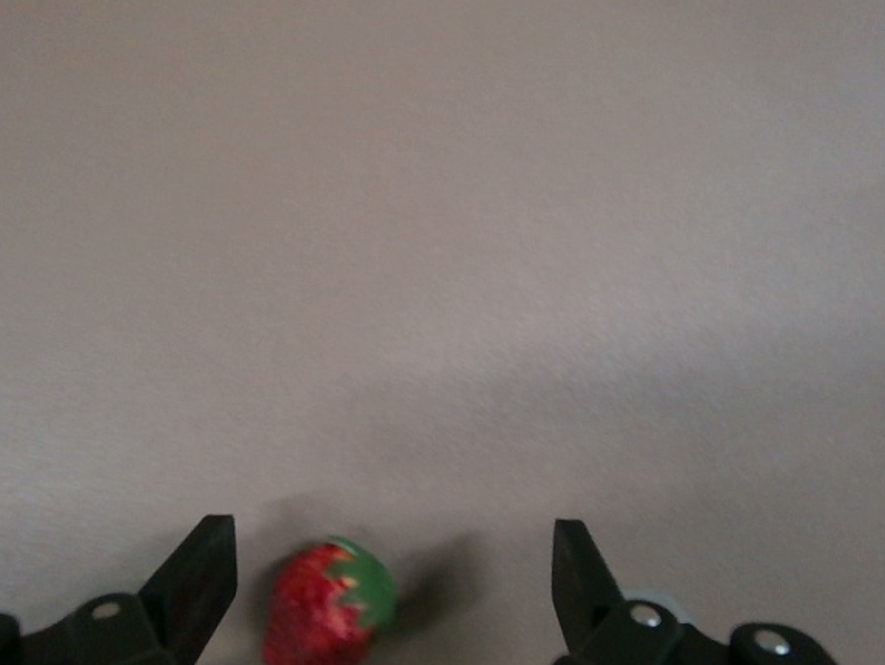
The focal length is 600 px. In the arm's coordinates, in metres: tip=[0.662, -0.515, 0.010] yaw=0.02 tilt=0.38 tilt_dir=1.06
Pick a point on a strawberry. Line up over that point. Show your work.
Strawberry: pixel (332, 599)
Spot straight below the gripper: (389, 552)
Error right in the picture ≈ -0.016 m
Error up in the picture ≈ -0.009 m
Picture right, in the arm's axes = (cos(yaw), sin(yaw)) = (cos(0.02), sin(0.02)) = (1.000, 0.020)
Picture up, in the arm's axes = (-sin(yaw), cos(yaw)) = (-0.020, 1.000)
Move = error right × picture right + error up × picture up = -0.016 × (1.000, 0.020) + (-0.009) × (-0.020, 1.000) = (-0.016, -0.009) m
New position = tip + move = (0.662, -0.515) + (-0.016, -0.009) = (0.646, -0.524) m
Distance to move = √((-0.016)² + (-0.009)²) = 0.018 m
Lined up before moving (within 0.02 m)? 0.018 < 0.02, so yes
